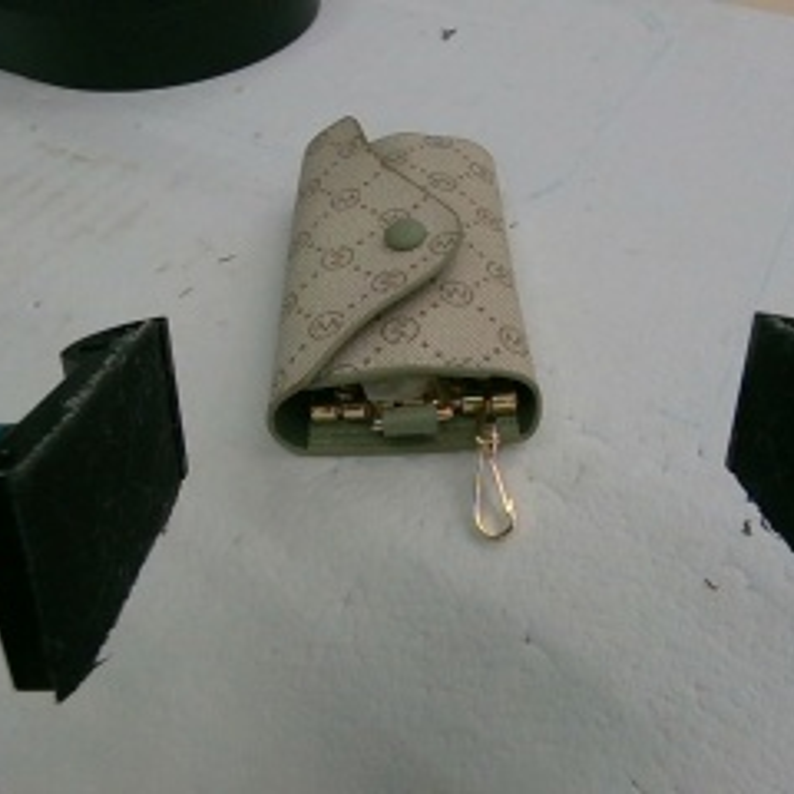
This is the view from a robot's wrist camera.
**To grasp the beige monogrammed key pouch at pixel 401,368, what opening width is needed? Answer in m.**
0.056

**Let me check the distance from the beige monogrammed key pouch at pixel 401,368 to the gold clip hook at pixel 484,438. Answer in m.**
0.027

